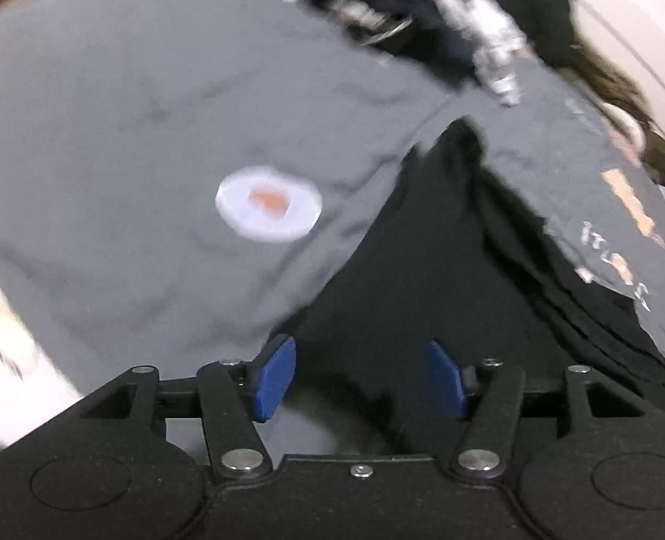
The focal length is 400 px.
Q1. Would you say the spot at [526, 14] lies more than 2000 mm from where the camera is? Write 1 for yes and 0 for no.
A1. 0

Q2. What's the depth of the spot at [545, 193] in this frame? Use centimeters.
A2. It's 49.9 cm away.

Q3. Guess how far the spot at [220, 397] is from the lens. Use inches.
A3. The spot at [220, 397] sits about 3.4 in away.

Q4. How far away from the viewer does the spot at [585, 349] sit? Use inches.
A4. It's about 13.3 in away.

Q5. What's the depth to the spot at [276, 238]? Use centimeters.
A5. That's 25.2 cm.

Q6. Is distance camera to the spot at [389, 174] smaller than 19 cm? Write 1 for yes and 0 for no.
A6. 0

